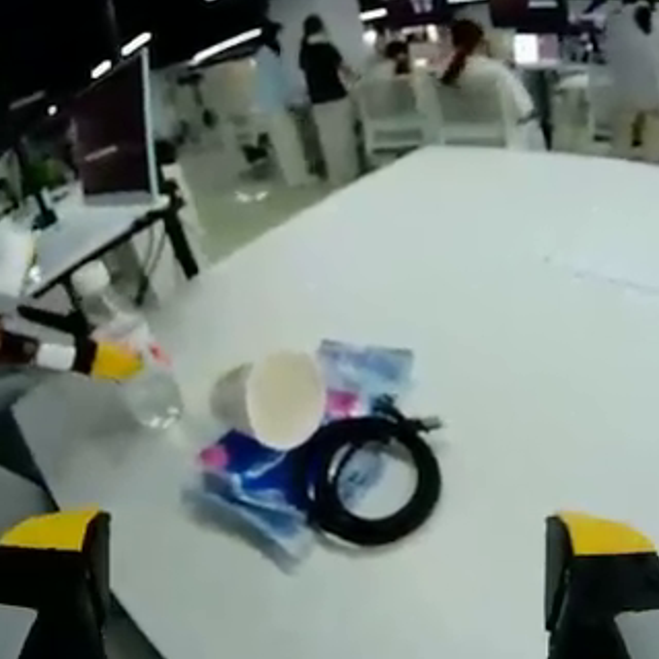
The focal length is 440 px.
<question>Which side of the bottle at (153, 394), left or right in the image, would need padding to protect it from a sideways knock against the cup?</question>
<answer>right</answer>
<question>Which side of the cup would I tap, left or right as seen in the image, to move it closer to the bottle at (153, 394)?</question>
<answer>right</answer>
